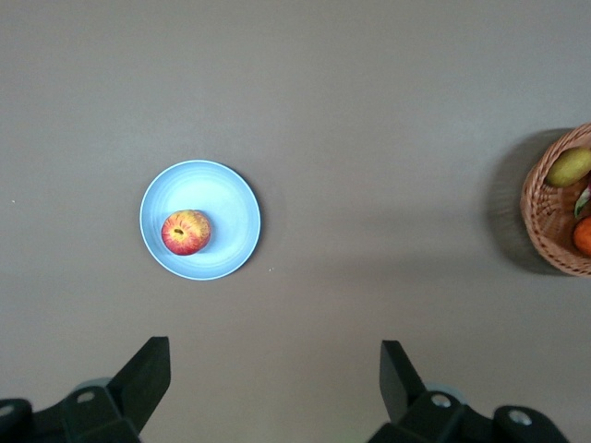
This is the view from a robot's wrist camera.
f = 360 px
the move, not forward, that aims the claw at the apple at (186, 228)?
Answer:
left: 6.4 inches / up: 0.9 inches
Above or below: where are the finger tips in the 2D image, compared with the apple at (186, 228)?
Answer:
below
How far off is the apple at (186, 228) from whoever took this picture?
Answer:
21.5 inches
